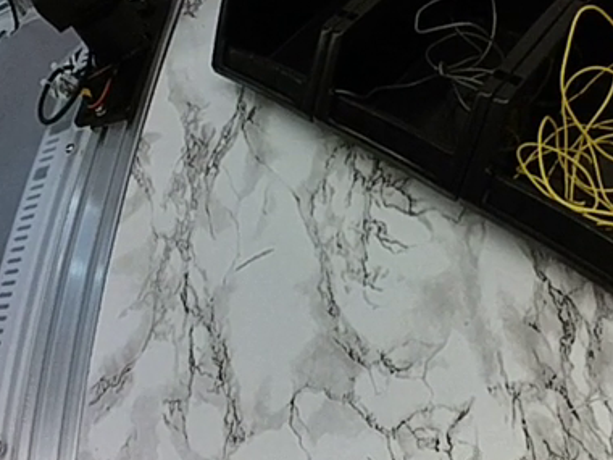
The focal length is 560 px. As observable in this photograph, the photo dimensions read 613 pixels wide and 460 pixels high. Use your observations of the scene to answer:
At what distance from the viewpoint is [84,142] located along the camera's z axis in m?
0.491

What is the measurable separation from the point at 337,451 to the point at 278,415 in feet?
0.136

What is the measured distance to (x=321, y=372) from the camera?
12.37 inches

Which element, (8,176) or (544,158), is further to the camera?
(8,176)

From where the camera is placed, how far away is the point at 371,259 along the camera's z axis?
342mm

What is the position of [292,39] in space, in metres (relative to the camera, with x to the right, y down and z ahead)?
(-0.013, -0.165, 0.467)

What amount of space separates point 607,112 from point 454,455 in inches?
9.73

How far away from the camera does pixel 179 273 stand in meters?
0.380

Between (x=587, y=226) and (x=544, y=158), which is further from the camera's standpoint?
(x=544, y=158)

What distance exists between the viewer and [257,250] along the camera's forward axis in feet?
1.213

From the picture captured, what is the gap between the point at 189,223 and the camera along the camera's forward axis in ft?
1.314

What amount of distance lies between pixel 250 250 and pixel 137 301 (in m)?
0.090

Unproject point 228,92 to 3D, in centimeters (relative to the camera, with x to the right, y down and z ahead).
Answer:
(-6.8, -11.6, 46.3)

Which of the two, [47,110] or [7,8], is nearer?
[47,110]

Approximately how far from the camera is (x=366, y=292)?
1.088ft

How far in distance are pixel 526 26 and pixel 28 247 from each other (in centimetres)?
44.8

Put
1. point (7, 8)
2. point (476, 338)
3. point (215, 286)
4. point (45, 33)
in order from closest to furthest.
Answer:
1. point (476, 338)
2. point (215, 286)
3. point (45, 33)
4. point (7, 8)

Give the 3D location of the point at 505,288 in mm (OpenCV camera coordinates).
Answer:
(114, 34, 306)

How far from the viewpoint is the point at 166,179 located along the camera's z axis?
1.412 feet

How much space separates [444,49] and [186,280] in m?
0.260

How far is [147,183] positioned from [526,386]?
31.8cm

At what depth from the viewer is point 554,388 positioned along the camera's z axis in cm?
26.9

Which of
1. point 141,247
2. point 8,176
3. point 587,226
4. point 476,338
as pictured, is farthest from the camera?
point 8,176
